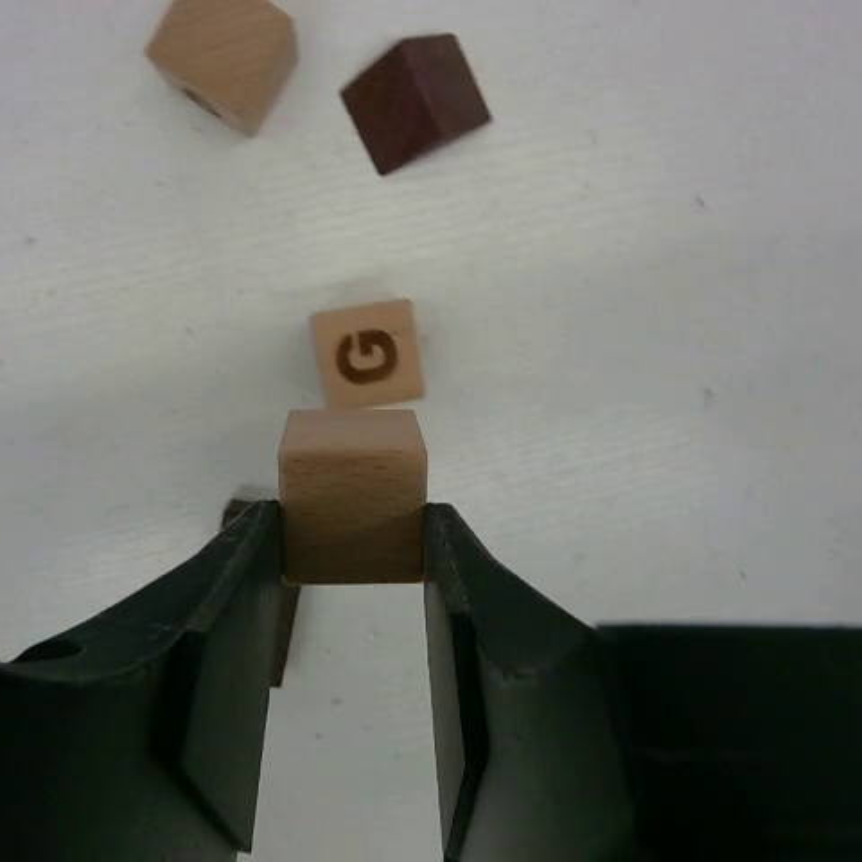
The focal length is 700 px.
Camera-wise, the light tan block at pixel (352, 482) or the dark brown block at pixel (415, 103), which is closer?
The light tan block is nearer.
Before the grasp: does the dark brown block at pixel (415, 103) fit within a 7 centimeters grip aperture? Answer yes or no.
Yes
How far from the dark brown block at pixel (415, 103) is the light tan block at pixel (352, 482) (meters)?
Looks like 0.13 meters.
